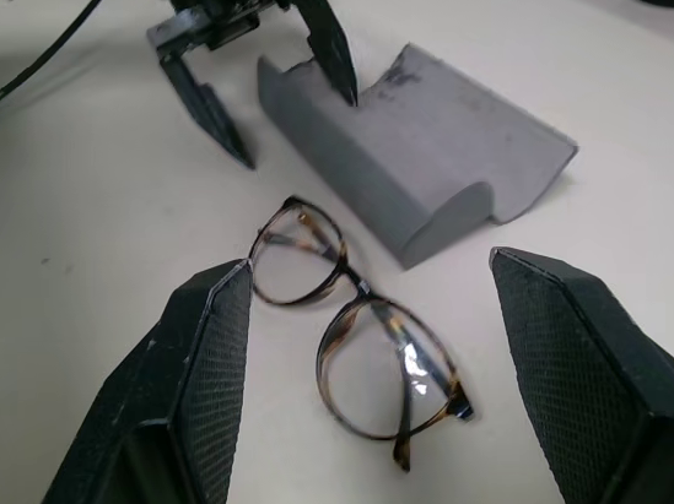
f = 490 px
Q: Please tell me the depth of the surface at (x=566, y=443) as seen from the camera. I need it in cm.
A: 7.5
Q: Is the distance from the camera to the surface at (x=220, y=126) smaller than the distance from the camera to the surface at (x=500, y=93)? Return a boolean.
A: True
Q: Estimate how far the surface at (x=567, y=380) lies from the case located at (x=425, y=146) in the physical scene. I need it in cm.
A: 23.8
